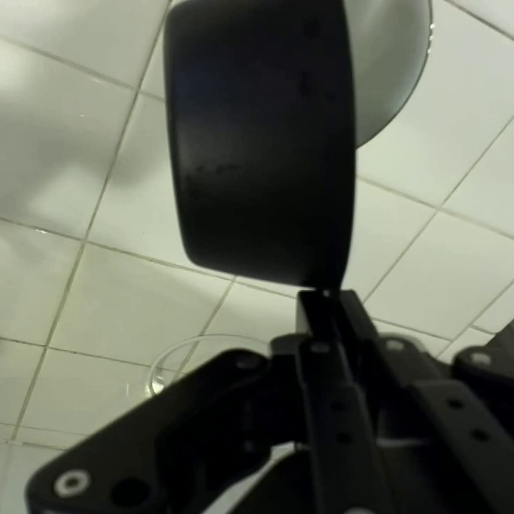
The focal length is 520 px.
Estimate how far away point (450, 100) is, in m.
0.34
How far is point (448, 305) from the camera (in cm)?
47.3
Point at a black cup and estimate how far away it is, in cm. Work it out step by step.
Position in the image: (261, 143)
Edges: (169, 144), (355, 144)
Span in pixels = 355 - 169 = 186 px
Actual span ≈ 4.3 cm
Distance from the camera = focal length × actual span / span in pixels = 520 × 4.3 / 186 = 12.0 cm
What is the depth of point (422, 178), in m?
0.38
